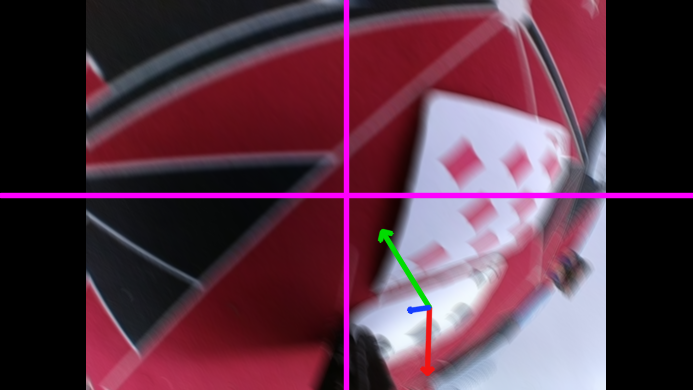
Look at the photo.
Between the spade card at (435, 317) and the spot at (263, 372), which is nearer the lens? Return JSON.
{"estimate": "spot at (263, 372)"}
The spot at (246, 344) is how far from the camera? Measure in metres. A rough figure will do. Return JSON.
{"estimate_m": 0.07}
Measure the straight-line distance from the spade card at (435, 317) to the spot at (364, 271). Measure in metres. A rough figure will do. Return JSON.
{"estimate_m": 0.06}
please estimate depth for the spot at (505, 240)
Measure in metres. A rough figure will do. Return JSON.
{"estimate_m": 0.10}
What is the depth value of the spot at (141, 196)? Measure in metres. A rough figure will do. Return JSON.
{"estimate_m": 0.04}
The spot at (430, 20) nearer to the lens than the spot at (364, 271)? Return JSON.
{"estimate": true}
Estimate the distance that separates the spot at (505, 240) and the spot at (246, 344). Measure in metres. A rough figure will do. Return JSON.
{"estimate_m": 0.10}
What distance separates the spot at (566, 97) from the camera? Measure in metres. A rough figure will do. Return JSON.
{"estimate_m": 0.08}
